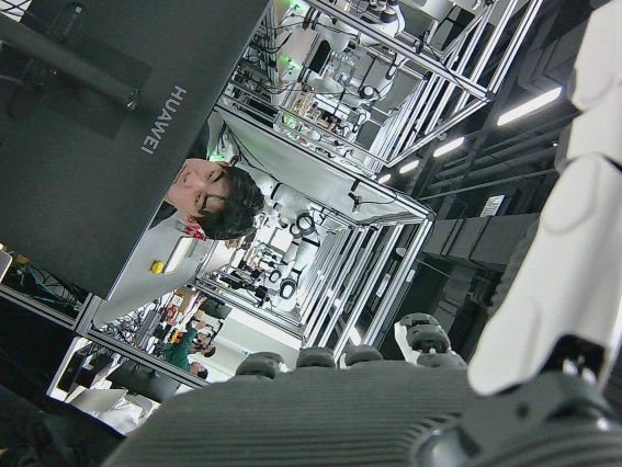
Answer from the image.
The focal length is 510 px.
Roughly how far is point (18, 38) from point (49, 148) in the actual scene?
The distance separating point (18, 38) and point (49, 148) is roughly 6.0 inches.
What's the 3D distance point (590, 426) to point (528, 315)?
As the crow flies, point (590, 426) to point (528, 315) is 0.8 inches.
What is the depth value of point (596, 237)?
Point (596, 237) sits 3.2 inches from the camera.
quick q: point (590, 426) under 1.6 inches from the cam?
No
